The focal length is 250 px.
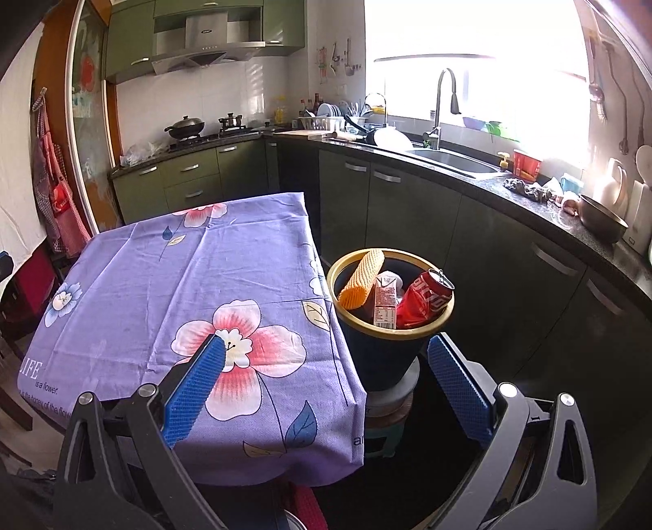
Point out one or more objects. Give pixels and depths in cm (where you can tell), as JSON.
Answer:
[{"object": "orange foam net sleeve", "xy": [361, 280]}, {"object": "sink", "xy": [452, 163]}, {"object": "small drink carton", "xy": [385, 300], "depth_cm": 40.7}, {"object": "crushed red can", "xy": [424, 301], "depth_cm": 37.3}, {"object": "black counter", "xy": [509, 195], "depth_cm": 50.2}]

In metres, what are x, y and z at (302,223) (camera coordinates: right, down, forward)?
(-0.045, -0.094, 0.512)

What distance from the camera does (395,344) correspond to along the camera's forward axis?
0.376 metres

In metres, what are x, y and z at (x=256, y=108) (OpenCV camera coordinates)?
(-0.651, -1.565, 2.027)

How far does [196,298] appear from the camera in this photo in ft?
1.117

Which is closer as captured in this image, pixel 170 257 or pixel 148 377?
pixel 148 377

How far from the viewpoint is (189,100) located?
1.657m

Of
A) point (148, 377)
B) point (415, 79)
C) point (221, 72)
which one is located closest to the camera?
point (148, 377)

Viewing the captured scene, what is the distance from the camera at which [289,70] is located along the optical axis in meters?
1.915

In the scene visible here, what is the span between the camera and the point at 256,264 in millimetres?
408

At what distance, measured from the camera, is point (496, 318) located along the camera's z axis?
59.9 centimetres

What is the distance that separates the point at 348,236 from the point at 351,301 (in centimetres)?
84.4

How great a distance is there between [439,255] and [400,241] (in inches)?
6.98

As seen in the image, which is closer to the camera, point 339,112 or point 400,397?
point 400,397

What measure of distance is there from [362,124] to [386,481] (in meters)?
1.904

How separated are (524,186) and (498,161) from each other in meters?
0.469

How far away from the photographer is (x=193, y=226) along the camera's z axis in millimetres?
534

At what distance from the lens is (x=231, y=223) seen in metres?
0.535
